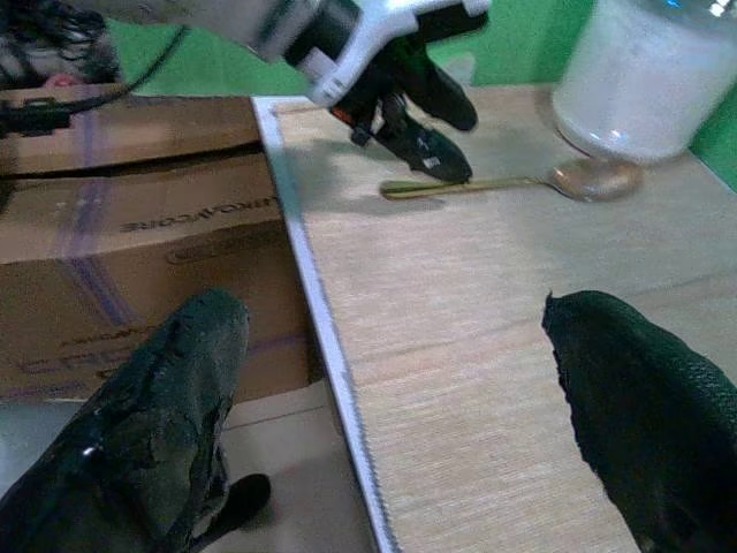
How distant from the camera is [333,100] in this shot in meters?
0.264

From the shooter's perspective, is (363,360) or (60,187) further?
(60,187)

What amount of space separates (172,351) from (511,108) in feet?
1.286

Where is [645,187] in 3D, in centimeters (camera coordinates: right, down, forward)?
(21.0, -6.4, 35.1)

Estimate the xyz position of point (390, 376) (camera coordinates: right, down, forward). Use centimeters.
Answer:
(1.3, 5.6, 25.1)

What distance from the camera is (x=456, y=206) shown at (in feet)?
1.072

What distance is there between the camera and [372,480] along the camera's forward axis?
0.218 metres

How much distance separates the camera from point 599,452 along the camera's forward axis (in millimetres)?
81

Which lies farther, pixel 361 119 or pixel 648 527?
pixel 361 119

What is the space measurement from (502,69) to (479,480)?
336mm

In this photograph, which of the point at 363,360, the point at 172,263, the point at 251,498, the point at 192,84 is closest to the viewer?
the point at 363,360

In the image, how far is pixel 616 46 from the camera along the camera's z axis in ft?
1.044

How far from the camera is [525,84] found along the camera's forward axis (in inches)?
16.46

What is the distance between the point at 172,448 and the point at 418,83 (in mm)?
264

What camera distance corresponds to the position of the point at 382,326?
0.269m

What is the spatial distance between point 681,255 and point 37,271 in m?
0.607

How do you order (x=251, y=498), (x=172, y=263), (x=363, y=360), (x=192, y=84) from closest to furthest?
(x=363, y=360) → (x=192, y=84) → (x=172, y=263) → (x=251, y=498)

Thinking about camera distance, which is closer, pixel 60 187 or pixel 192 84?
pixel 192 84

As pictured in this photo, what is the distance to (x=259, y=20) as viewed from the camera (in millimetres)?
228

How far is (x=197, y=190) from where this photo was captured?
22.49 inches

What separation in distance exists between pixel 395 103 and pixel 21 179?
55.7cm

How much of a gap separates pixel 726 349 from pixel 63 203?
655 millimetres

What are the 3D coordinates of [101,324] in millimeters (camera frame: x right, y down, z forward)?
(-342, 68, 601)
